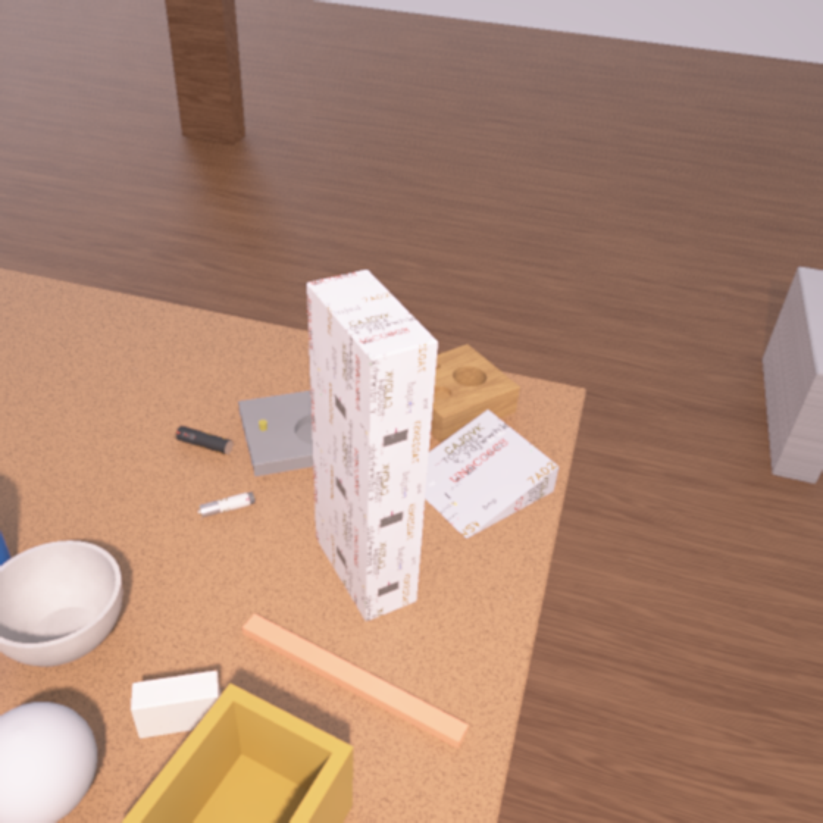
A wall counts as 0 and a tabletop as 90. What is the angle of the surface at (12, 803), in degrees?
28°
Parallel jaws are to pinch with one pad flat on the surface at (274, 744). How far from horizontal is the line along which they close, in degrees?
0°
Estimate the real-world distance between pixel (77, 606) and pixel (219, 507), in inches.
5 inches
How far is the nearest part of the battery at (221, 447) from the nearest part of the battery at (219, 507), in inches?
2 inches
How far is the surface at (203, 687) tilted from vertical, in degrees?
90°
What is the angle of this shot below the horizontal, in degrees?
39°
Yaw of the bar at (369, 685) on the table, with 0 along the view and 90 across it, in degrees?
63°
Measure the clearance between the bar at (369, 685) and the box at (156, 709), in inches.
2 inches
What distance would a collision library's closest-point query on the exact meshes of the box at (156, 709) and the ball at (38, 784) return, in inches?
1 inch
